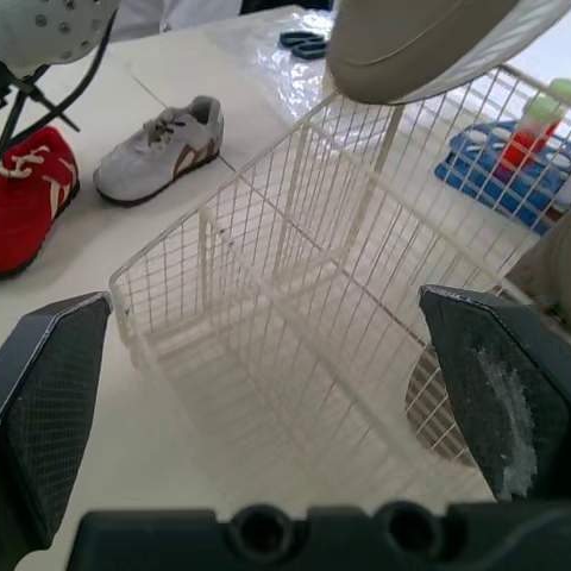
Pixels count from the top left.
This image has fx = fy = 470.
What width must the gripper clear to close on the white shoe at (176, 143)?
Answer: 6.5 cm
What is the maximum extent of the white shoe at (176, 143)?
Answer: 15.2 cm
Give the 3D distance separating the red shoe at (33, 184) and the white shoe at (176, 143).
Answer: 14.4 cm
